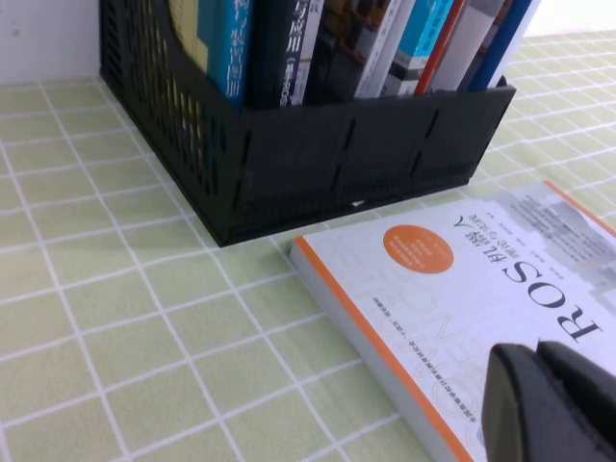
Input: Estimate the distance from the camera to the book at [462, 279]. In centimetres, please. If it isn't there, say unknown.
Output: 40.6 centimetres
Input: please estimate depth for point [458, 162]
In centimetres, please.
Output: 50.6 centimetres
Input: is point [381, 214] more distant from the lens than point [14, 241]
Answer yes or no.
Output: yes
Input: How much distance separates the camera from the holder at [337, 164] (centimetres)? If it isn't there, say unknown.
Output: 41.7 centimetres
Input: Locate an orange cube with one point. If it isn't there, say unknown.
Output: unknown
